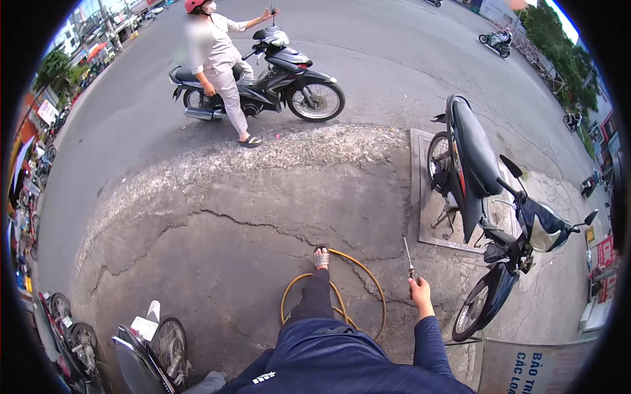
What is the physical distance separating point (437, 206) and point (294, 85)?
1.64m

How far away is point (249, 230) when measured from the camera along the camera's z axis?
150.2 centimetres

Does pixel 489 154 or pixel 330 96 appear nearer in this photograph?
pixel 489 154

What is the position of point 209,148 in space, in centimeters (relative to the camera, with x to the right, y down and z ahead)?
(-109.5, -55.8, 181.0)

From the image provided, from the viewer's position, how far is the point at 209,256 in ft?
4.58

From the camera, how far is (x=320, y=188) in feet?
5.38

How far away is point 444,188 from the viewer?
1.30 m

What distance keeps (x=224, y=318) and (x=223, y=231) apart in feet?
2.28

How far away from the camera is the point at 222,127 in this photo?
1992 mm

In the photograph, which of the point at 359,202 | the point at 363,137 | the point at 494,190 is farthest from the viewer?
the point at 363,137

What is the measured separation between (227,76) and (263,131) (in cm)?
72.4

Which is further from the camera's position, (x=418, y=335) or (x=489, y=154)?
(x=489, y=154)

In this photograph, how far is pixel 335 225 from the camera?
1.53 m

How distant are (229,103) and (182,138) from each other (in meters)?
0.85

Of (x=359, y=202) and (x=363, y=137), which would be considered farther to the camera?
(x=363, y=137)

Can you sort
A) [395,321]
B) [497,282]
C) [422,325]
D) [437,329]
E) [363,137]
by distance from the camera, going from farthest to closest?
[363,137], [395,321], [497,282], [422,325], [437,329]

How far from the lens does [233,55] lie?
1245mm

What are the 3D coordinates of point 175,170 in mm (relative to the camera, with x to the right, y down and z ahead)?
(-1416, -322, 1653)

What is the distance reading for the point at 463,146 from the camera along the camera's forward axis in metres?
1.03

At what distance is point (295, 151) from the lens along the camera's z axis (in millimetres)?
1755

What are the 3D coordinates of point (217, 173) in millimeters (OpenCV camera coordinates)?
(-884, -262, 1638)

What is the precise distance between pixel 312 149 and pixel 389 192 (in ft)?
2.52

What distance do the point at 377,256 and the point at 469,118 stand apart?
1231 mm
